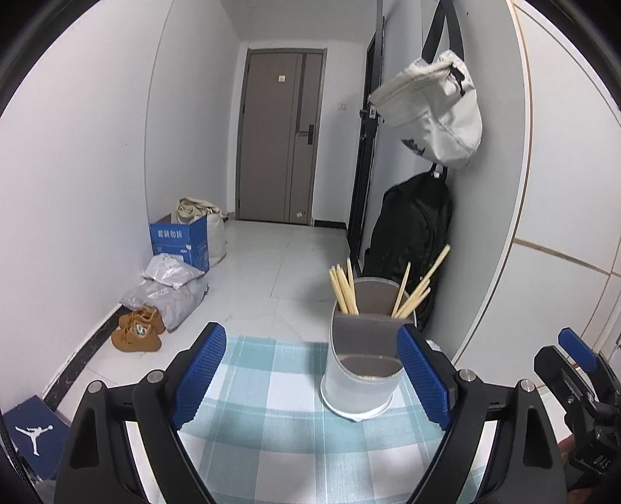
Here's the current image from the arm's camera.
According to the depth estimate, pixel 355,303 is 0.32 m from the camera.
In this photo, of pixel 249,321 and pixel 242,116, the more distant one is pixel 242,116.
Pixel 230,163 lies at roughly 2.32 m from the camera.
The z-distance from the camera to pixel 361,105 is 2.05 m.
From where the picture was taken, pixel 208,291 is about 1.29 m away.
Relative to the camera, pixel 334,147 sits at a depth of 2.27 m.
